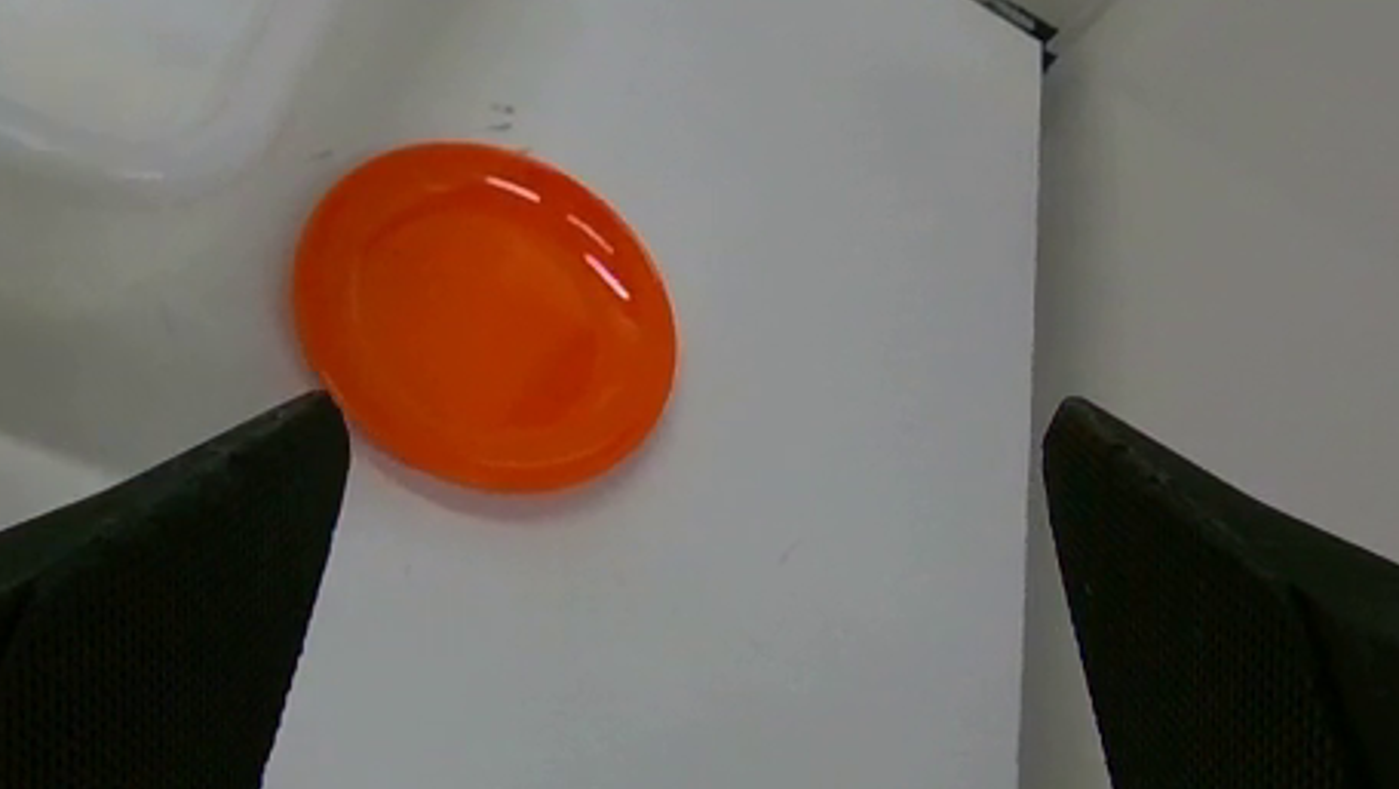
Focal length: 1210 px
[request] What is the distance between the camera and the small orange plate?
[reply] 18.3 inches
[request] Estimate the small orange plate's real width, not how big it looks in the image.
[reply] 5.9 inches
